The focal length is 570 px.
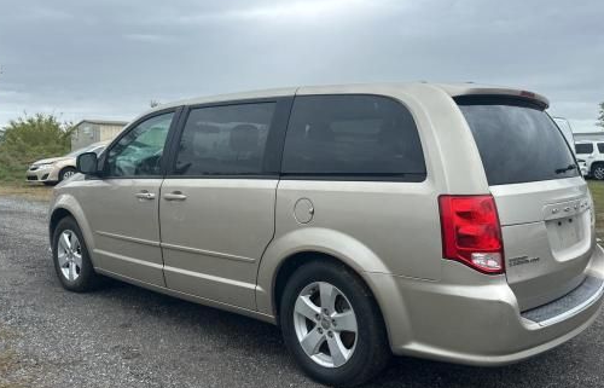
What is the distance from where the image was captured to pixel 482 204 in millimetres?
2860

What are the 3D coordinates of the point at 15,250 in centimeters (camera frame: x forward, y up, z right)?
(771, -75, -374)

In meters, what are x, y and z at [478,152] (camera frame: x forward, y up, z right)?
(3.01, 0.22, 0.94)

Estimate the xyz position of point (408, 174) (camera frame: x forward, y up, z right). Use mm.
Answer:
(3063, 104, 576)

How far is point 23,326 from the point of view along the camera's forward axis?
4563 mm

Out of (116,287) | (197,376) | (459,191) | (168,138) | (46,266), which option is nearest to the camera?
(459,191)

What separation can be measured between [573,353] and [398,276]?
5.75 feet

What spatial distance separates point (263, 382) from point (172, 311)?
5.69 feet

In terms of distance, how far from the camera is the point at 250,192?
12.3 feet

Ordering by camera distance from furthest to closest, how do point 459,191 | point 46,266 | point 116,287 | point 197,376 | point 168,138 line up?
1. point 46,266
2. point 116,287
3. point 168,138
4. point 197,376
5. point 459,191

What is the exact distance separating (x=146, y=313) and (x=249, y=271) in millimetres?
1579

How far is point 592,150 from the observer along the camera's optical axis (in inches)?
942

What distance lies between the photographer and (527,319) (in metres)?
2.90

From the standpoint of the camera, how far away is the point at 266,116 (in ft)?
12.7

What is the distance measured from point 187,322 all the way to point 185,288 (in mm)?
500

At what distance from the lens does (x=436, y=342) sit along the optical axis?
9.67ft

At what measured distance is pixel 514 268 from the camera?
9.45 feet

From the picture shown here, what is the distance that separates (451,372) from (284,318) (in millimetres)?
1119

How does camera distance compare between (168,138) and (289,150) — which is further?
(168,138)

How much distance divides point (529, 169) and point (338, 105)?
3.91 ft

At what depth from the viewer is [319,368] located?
344cm

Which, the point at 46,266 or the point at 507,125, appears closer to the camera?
the point at 507,125
